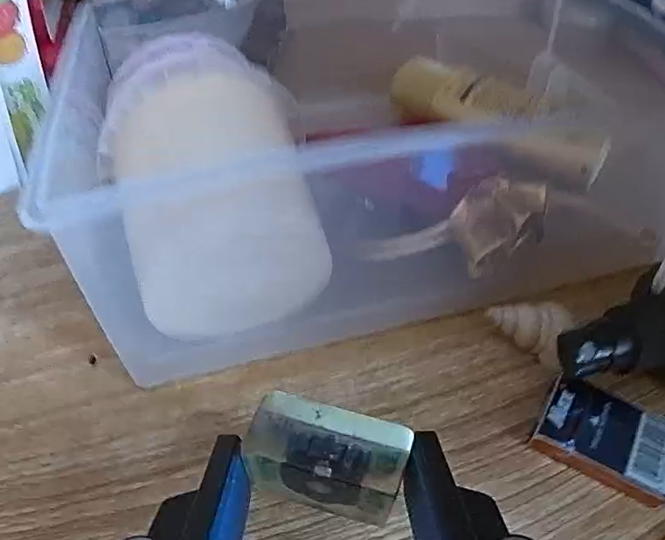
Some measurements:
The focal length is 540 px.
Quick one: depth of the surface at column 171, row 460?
around 0.137 m
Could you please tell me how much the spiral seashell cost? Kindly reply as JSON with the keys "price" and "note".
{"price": null, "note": "The photo does not show what the seashell cost, so I can't tell."}
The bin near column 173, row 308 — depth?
around 0.132 m
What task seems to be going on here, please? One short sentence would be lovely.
A gripper seems to be picking up or moving a small translucent greenish block near a storage container.
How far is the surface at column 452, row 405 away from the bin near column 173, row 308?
around 0.083 m
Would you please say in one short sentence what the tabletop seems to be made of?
The tabletop seems to be made of wood or a wood-look material.
